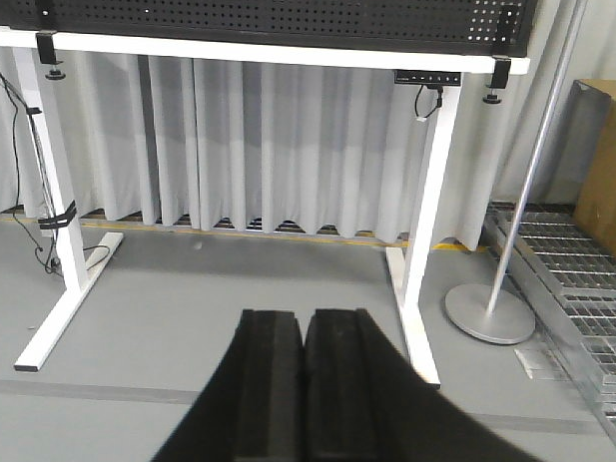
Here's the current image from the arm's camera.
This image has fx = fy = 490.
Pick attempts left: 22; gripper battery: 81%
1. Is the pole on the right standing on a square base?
No, the pole on the right stands on a round base.
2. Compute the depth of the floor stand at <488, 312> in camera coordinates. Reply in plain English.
The floor stand at <488, 312> has a depth from the camera of 1.61 metres.
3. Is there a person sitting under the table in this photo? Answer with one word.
No
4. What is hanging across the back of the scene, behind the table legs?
A pale grey curtain
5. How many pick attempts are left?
There are 22 pick attempts left.
